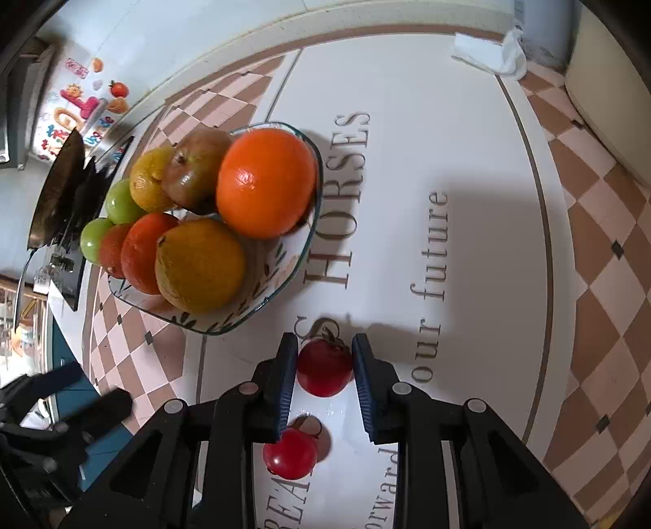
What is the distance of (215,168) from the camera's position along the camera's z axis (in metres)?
0.133

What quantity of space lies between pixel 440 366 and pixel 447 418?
55 mm

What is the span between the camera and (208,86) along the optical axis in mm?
294

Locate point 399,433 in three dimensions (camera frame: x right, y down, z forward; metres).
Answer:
(0.024, 0.050, 0.066)

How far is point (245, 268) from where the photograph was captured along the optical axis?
144 mm

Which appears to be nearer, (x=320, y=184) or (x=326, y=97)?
(x=320, y=184)

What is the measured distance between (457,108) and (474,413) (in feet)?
0.664

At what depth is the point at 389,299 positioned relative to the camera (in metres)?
0.134

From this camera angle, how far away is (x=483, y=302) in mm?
115

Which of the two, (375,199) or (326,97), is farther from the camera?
(326,97)

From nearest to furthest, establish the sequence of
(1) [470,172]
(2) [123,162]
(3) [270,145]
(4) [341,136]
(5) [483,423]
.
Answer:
(5) [483,423] → (3) [270,145] → (1) [470,172] → (4) [341,136] → (2) [123,162]

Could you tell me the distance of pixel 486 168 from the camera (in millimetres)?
128

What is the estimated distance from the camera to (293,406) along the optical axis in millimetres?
138

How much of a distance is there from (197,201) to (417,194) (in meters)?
0.138

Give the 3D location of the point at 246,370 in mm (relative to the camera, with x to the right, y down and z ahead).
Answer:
(-52, 63, 154)

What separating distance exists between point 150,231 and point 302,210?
11.3cm

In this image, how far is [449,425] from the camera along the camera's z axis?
0.207 ft

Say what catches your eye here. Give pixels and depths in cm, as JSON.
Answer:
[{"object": "stemmed red fruit", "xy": [324, 366], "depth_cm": 11.5}]
